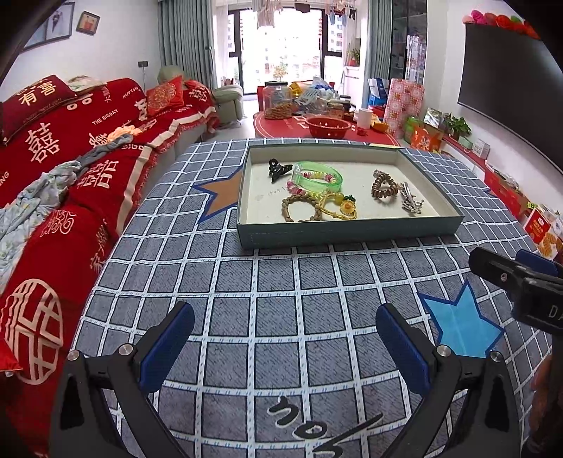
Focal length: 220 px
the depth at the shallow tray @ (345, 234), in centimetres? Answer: Close to 21.9cm.
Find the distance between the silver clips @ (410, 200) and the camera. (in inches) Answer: 10.5in or so.
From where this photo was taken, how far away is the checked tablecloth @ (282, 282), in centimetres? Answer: Close to 19.7cm.
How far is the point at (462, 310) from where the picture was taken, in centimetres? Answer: Maybe 16.1cm.
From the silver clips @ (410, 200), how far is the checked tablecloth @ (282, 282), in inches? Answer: Roughly 8.5in in a straight line.
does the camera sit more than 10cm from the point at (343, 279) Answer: yes
